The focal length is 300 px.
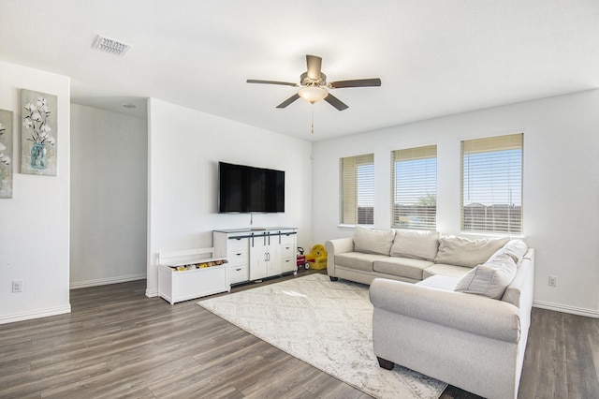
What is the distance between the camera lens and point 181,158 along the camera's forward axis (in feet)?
14.6

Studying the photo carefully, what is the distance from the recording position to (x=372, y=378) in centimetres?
215

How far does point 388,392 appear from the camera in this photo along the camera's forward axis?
1989 millimetres

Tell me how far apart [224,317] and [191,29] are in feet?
9.33

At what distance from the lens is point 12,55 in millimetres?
2973

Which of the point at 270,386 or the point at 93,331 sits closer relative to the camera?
the point at 270,386

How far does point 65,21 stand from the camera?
2375 millimetres

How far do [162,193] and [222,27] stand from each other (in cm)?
260

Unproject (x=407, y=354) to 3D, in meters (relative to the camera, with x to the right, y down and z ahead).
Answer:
(0.77, 1.10, 2.13)

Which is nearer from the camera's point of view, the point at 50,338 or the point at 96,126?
the point at 50,338

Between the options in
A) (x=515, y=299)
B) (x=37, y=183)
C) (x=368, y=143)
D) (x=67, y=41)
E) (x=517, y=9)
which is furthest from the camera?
(x=368, y=143)

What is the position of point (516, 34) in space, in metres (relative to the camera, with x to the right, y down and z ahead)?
(1.79, -1.36, 2.47)

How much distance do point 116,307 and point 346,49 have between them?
12.7ft

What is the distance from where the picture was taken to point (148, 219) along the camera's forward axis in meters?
4.16

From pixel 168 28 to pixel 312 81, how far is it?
4.20 feet

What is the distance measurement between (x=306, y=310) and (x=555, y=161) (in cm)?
363

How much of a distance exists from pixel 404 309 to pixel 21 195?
13.1ft

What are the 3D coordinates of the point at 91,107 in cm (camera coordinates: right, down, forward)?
(-319, -141, 458)

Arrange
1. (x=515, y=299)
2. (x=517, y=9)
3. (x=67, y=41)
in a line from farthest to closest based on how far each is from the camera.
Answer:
1. (x=67, y=41)
2. (x=517, y=9)
3. (x=515, y=299)

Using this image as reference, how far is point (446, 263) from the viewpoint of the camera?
4117 mm

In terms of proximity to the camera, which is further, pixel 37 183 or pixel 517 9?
pixel 37 183

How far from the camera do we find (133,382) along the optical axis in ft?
6.88

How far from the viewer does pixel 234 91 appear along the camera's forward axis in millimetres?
3809
